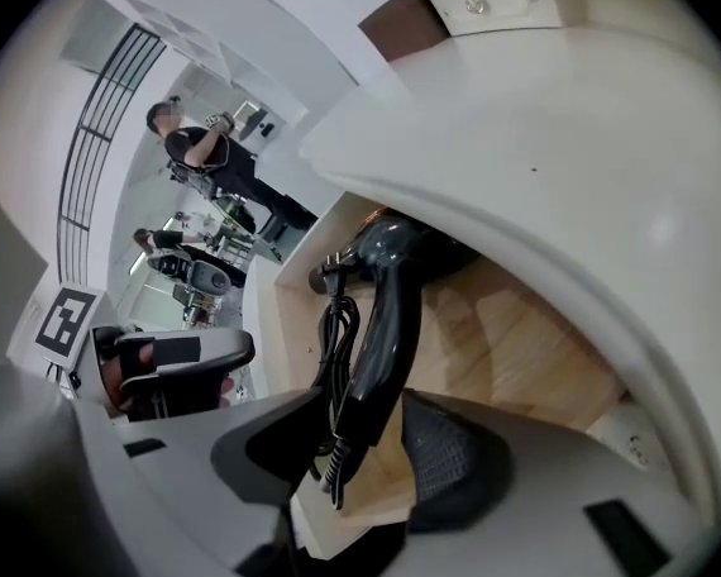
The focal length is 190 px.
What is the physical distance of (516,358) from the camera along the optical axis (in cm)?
12.9

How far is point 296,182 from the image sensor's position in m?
0.808

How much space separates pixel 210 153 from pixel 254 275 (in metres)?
1.217

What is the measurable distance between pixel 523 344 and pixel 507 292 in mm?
48

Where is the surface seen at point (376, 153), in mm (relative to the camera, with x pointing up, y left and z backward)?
(94, -11, -119)

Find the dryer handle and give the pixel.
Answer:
[385,299]

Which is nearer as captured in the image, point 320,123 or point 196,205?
point 320,123

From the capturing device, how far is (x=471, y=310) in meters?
0.167

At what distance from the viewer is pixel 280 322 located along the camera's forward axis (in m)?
0.239

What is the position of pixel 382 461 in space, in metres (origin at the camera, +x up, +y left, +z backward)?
(-0.180, -0.022, -0.156)

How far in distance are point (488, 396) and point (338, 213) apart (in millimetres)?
265

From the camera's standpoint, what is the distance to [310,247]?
0.263 m

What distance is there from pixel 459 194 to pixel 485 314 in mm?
133

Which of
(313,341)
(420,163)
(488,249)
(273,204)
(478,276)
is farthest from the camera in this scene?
(273,204)

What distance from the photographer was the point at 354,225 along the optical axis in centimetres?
26.9

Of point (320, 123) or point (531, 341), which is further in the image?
point (320, 123)

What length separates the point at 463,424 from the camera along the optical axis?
0.169 feet

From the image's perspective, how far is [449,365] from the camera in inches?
6.38
